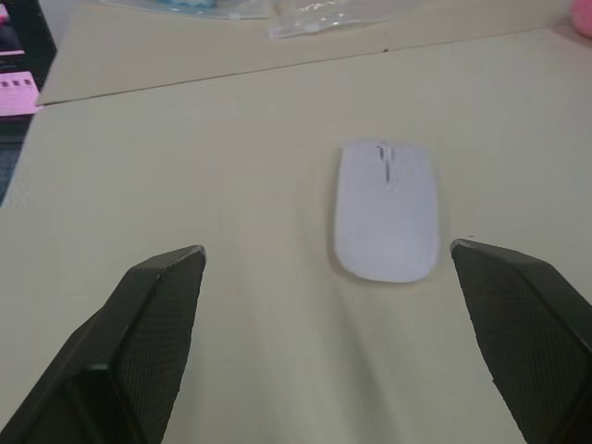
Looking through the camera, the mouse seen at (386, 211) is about 201mm away.
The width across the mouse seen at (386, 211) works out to 56mm.
